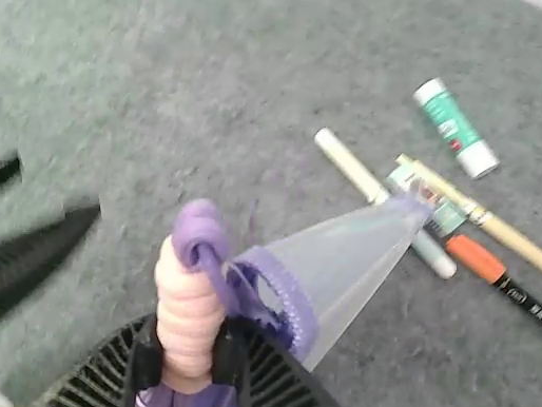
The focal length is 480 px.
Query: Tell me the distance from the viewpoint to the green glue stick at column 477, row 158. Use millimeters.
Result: 328mm
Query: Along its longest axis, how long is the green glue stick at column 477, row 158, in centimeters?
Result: 7.5cm
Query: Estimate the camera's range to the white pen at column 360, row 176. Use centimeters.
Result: 33.4cm
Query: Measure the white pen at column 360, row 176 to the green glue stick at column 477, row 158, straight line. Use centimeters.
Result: 7.9cm
